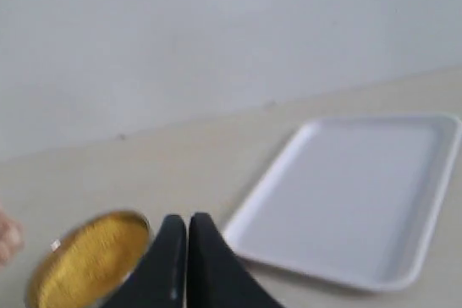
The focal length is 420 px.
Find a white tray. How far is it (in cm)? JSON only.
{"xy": [342, 211], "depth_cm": 43.5}
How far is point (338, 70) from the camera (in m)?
0.640
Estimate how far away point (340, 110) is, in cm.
62.0
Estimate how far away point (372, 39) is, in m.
0.598
